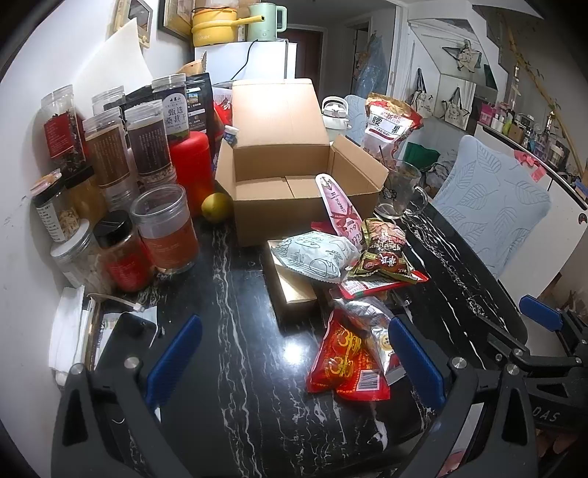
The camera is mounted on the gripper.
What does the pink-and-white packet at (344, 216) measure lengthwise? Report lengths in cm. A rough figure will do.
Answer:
12 centimetres
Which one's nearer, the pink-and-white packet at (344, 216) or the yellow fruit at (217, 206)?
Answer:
the pink-and-white packet
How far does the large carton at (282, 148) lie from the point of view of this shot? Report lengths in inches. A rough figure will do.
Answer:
19 inches
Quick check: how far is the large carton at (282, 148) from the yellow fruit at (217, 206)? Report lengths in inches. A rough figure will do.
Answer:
9 inches
